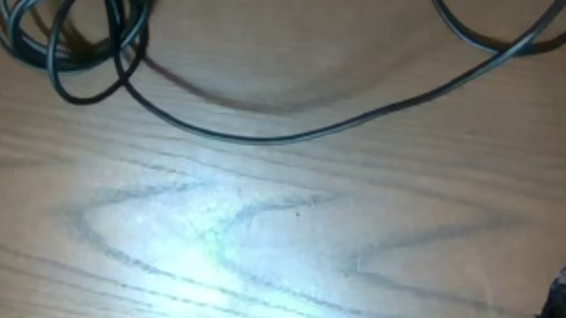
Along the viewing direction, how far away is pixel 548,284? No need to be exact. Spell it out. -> fifteen inches
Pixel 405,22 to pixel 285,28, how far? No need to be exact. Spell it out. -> three inches
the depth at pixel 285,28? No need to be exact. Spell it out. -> fourteen inches
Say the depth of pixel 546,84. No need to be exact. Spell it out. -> fourteen inches
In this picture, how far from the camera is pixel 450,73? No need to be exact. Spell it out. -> fourteen inches
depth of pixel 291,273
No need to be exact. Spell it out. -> sixteen inches
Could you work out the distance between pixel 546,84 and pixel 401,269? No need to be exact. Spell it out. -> six inches
